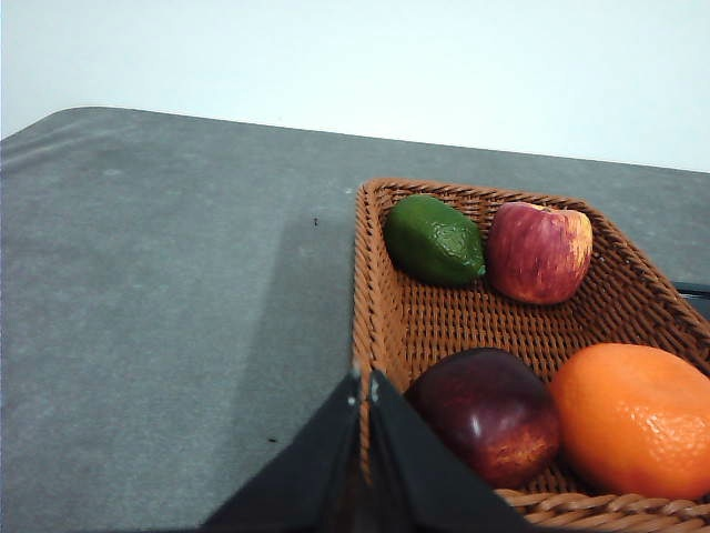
Judging from the image, how far is the point at [439, 88] from the point at [582, 364]?
A) 53.3 cm
B) 14.6 cm
C) 27.9 cm
D) 7.7 cm
A)

Could you figure out which of the point at [11, 384] and the point at [194, 69] is farther away?
A) the point at [11, 384]
B) the point at [194, 69]
B)

How much distance lies between the point at [518, 386] and the point at [417, 426], point to point?
A) 26.1 cm
B) 12.6 cm
B)

I'd like the distance from the camera to the point at [417, 426].
A) 17.0 cm
B) 9.7 cm
B)

The point at [439, 88] vs the point at [343, 498]: how much deeper into the scene is the first?
A) 29.8 cm
B) 14.9 cm
C) 7.4 cm
D) 59.8 cm
D)

Give the depth of the point at [518, 386] relative to the camera.
A) 11.9 cm
B) 21.0 cm
B)

